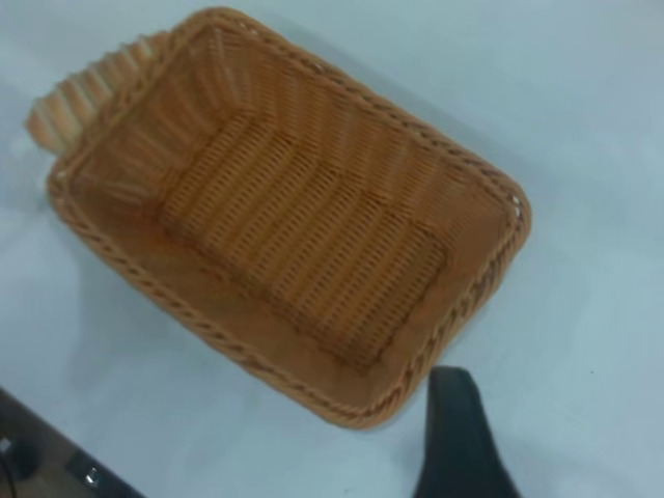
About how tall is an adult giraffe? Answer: An adult giraffe is about 5 metres tall.
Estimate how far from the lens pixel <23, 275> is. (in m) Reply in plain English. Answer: Looking through the camera, pixel <23, 275> is about 0.530 meters away.
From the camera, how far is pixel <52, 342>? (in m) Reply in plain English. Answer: From the viewpoint of this photo, pixel <52, 342> is 0.511 meters away.
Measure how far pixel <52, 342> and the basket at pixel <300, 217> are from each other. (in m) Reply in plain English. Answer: The real-world distance between pixel <52, 342> and the basket at pixel <300, 217> is approximately 0.223 meters.
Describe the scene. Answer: An empty brown woven basket sits at an angle on a pale surface. A ridged, tan object that looks like bread is partly hidden behind its upper-left end. Dark gripper parts show along the bottom of the view.
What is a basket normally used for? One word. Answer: Storage
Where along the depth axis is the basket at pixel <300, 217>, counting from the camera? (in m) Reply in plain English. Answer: The basket at pixel <300, 217> lies at roughly 0.509 meters from the camera.
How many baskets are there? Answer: There is one basket.
